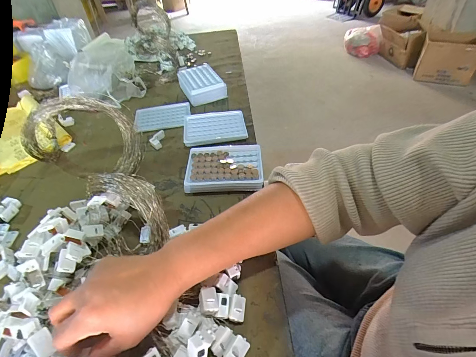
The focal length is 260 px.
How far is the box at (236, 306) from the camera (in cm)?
30.4
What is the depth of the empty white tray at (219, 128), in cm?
56.3
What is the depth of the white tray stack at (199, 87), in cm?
70.1
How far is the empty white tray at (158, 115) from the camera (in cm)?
62.6
